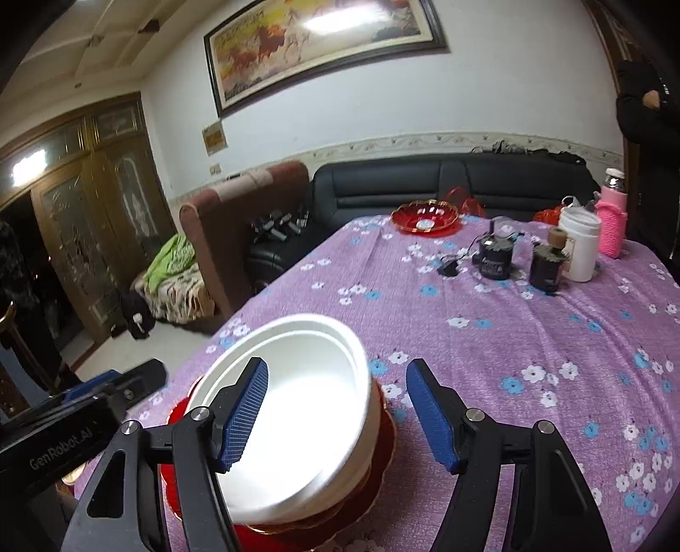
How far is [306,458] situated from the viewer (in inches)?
6.21

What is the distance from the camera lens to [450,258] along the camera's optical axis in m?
0.433

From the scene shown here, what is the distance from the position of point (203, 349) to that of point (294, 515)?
12.23 inches

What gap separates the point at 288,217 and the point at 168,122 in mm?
2267

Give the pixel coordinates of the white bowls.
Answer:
(298, 407)

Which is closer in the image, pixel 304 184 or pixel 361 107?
pixel 361 107

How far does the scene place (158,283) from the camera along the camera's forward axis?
1737 millimetres

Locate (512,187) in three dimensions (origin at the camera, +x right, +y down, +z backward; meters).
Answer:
(0.940, -0.562, -1.074)

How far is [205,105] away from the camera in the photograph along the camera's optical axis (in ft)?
5.792

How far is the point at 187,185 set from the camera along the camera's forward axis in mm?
2450

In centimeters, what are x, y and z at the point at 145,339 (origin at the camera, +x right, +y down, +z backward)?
(-170.7, 41.1, -186.9)

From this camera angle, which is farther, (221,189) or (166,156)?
(166,156)

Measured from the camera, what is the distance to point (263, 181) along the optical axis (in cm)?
140.4

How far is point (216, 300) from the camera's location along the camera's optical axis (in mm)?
1407

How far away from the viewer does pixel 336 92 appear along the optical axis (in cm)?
137.5

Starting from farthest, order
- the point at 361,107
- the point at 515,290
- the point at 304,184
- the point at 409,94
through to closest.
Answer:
1. the point at 304,184
2. the point at 361,107
3. the point at 409,94
4. the point at 515,290

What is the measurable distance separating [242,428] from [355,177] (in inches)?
62.21

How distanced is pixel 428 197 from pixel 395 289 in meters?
1.127
